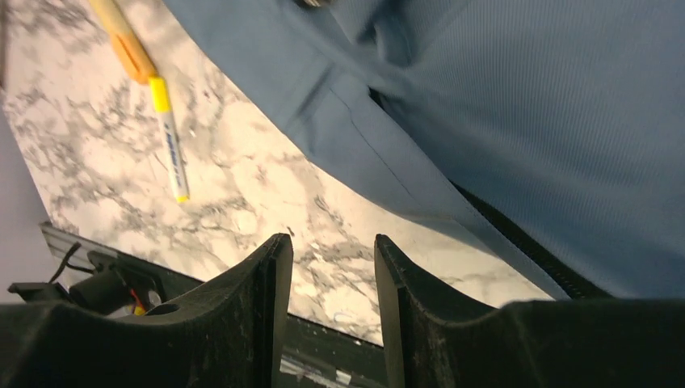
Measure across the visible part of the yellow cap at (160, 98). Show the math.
Real span: about 3.2 cm
Edges: (155, 76), (163, 111)
Span in pixels = sqrt((163 - 155)^2 + (111 - 76)^2) = 36 px
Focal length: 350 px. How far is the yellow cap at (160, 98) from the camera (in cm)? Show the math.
Depth = focal length * real span / span in pixels = 350 * 3.2 / 36 = 31.1 cm
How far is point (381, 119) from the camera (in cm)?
18.0
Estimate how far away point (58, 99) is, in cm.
44.4
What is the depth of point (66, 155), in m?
0.49
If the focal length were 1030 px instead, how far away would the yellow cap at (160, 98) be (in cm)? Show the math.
Depth = focal length * real span / span in pixels = 1030 * 3.2 / 36 = 91.6 cm
